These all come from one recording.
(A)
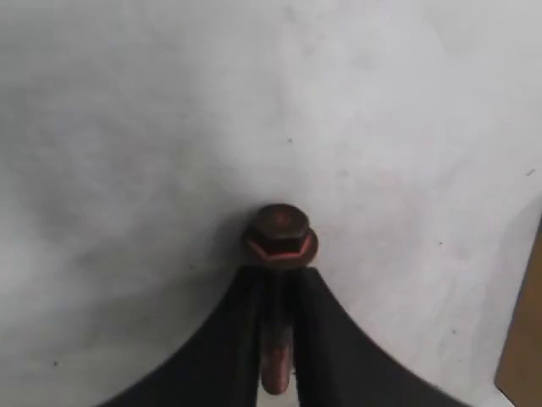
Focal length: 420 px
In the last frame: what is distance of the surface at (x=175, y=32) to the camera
0.084 meters

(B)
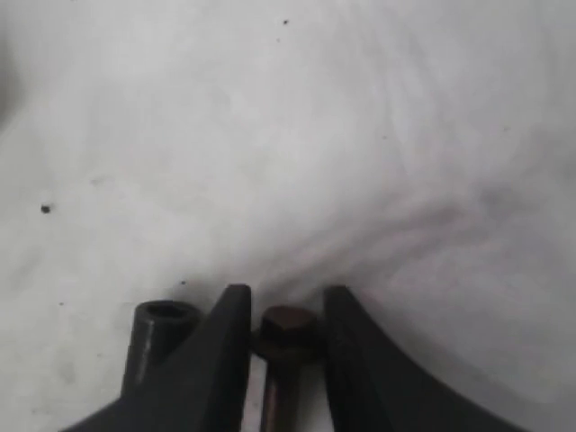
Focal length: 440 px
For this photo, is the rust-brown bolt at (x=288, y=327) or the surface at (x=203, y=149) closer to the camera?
the rust-brown bolt at (x=288, y=327)

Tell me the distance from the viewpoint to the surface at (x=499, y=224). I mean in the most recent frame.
0.113 meters

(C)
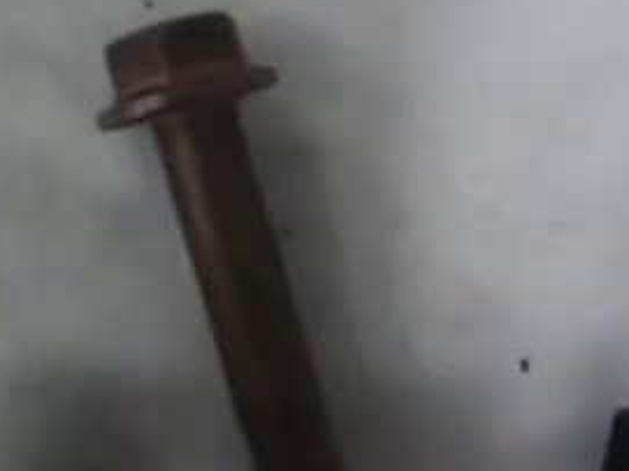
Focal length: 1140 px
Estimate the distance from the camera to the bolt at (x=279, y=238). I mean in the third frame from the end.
0.100 meters

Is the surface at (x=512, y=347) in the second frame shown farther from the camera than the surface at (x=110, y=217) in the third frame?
no

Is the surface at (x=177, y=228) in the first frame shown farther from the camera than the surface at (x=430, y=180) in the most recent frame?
no

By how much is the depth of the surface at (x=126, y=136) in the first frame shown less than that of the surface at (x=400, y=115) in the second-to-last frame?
0.031 meters

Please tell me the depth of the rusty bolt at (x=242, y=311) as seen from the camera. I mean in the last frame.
0.124 meters

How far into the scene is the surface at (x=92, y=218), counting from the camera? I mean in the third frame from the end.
0.092 meters

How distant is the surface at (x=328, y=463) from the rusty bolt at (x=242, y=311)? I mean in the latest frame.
0.019 meters

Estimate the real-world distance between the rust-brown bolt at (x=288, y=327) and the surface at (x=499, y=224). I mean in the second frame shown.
0.060 meters

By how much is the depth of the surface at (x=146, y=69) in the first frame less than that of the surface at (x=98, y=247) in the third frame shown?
0.051 meters

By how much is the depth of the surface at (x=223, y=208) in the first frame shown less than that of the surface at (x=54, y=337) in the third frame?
0.028 meters

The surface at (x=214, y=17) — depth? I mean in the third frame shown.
0.123 meters

